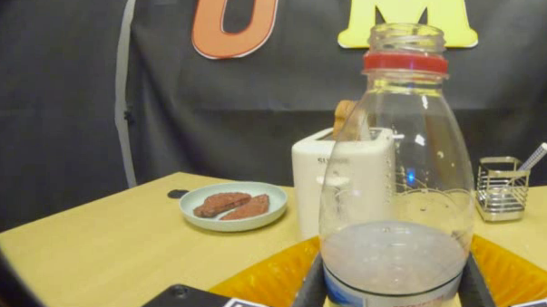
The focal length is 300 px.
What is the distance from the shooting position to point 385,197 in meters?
0.091

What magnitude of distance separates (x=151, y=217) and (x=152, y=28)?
2.364 feet

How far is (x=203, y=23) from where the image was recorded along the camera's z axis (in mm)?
814

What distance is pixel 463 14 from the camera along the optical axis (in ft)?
1.700

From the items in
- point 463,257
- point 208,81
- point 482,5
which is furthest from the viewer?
point 208,81

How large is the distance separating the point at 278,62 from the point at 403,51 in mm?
675

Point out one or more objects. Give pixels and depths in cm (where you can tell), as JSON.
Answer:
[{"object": "white toaster", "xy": [311, 183], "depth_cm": 36.0}, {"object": "wooden table", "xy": [102, 255]}, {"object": "clear glass bottle", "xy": [395, 183]}, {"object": "orange ribbed coaster", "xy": [261, 281], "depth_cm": 11.1}, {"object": "small wire basket", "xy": [502, 189]}, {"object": "pale green plate", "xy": [233, 206], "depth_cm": 54.5}]

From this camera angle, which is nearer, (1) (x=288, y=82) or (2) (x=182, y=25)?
(1) (x=288, y=82)

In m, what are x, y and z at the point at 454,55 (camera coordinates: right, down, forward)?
(0.393, -0.256, 0.543)

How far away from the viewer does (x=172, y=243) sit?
0.421m

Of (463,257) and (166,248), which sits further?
(166,248)

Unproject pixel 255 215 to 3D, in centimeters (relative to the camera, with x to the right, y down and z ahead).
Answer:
(-3.5, 11.5, 48.7)

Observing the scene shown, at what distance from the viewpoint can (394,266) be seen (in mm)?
91

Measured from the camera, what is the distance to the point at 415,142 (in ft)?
0.287

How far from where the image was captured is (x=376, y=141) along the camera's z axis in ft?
0.304

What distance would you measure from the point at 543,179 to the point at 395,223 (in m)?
0.729

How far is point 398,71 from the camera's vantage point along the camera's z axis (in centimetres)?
8.8

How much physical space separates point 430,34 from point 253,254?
14.65 inches
